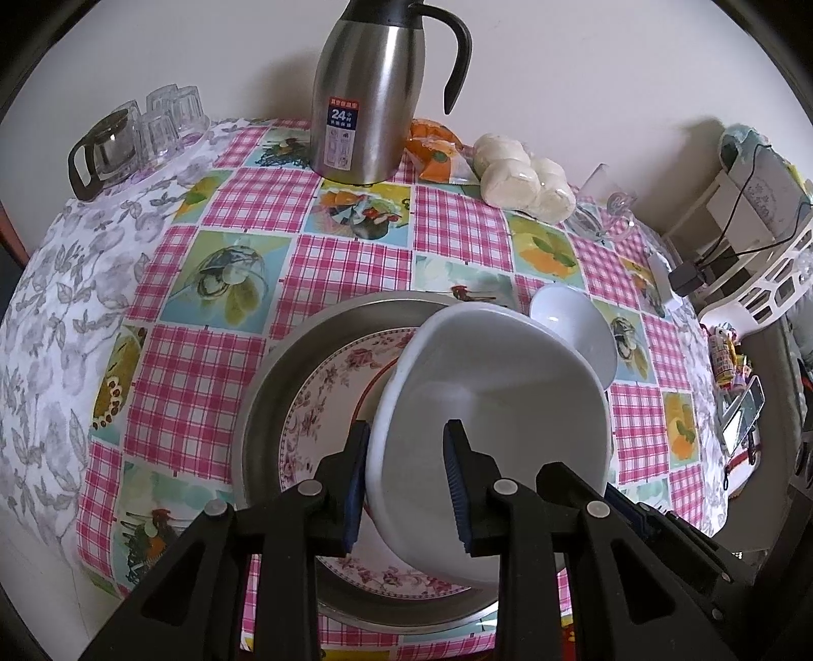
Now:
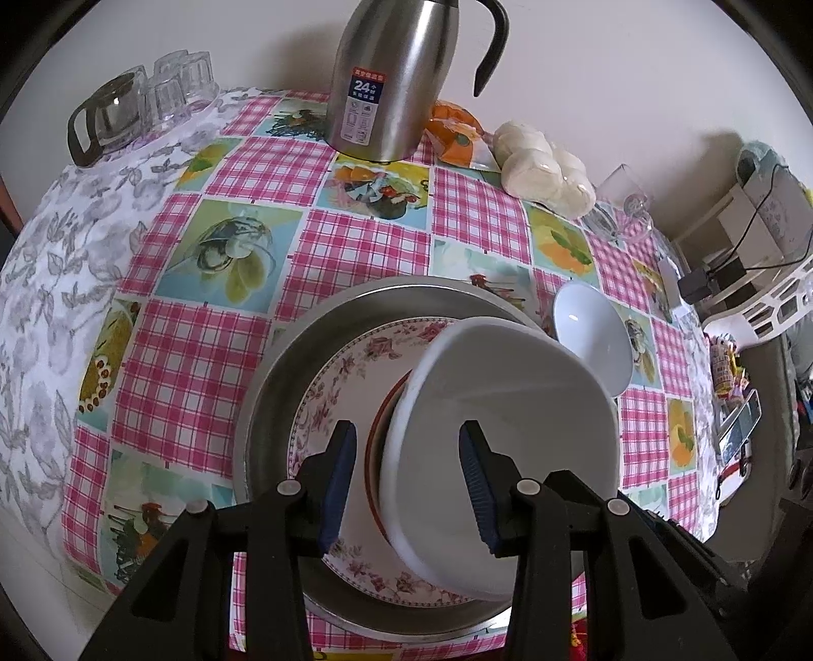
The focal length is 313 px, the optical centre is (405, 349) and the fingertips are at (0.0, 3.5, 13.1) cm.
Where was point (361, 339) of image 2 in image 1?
[341, 351]
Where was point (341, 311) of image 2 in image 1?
[325, 327]
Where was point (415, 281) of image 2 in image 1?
[391, 297]
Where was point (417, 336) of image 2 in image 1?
[395, 346]
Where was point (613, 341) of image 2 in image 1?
[596, 341]
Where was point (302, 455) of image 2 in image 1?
[293, 456]
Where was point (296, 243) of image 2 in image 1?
[287, 268]
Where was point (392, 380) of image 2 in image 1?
[373, 387]
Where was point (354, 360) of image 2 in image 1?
[337, 371]
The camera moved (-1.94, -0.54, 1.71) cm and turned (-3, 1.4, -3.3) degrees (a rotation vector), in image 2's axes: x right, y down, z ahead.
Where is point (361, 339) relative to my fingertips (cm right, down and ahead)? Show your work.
Same point in image 1: (341, 351)
Lens distortion: small
Corrected for the turn = (341, 351) rotated by (3, -1.4, 3.3) degrees = (333, 331)
Disparity in x = 333 - 361 = -28 px
Pixels from centre = 333 - 405 = -72 px
Depth = (focal length · move right - pixels from centre · move ahead) / disparity = (313 · (-1.94) - (-72) · 1.71) / (-28) = (-607.22 - (-123.12)) / (-28) = -484.1 / (-28) = 17.3 cm
Right of the camera = (x - centre x) · depth / focal length = (361 - 405) · 17.3 / 313 = -2.4 cm
Down from the camera = (y - centre y) · depth / focal length = (339 - 349) · 17.3 / 313 = -0.6 cm
Offset = (right, down, depth) - fingertips = (-2.4, -0.6, 17.3) - (0.0, 3.5, 13.1) = (-2.4, -4.1, 4.2) cm
Is that point where the fingertips would close? no
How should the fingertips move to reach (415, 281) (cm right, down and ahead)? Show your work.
Same point in image 1: (391, 297)
Lens distortion: small
Corrected for the turn = (391, 297) rotated by (3, -1.4, 3.3) degrees = (387, 279)
Disparity in x = 387 - 415 = -28 px
Pixels from centre = 387 - 405 = -18 px
Depth = (focal length · move right - pixels from centre · move ahead) / disparity = (313 · (-1.94) - (-18) · 1.71) / (-28) = (-607.22 - (-30.78)) / (-28) = -576.44 / (-28) = 20.6 cm
Right of the camera = (x - centre x) · depth / focal length = (415 - 405) · 20.6 / 313 = 0.7 cm
Down from the camera = (y - centre y) · depth / focal length = (281 - 349) · 20.6 / 313 = -4.5 cm
Offset = (right, down, depth) - fingertips = (0.7, -4.5, 20.6) - (0.0, 3.5, 13.1) = (0.7, -8.0, 7.5) cm
Is that point where the fingertips would close? no
